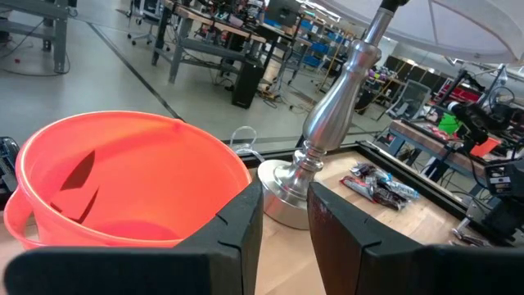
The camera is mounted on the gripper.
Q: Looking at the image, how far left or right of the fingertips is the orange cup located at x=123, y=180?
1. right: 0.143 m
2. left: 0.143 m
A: 2.
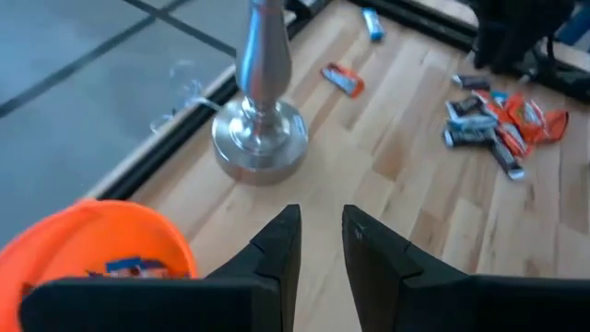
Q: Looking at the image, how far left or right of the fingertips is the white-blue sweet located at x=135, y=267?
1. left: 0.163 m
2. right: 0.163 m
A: 1.
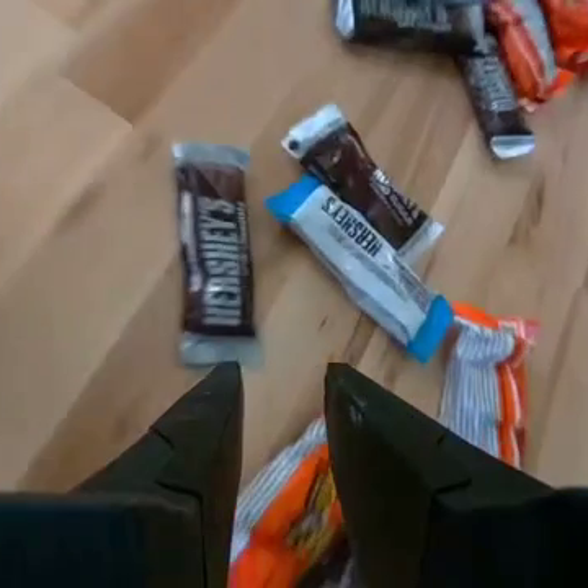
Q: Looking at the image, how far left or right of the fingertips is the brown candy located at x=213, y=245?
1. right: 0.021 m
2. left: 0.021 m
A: 2.
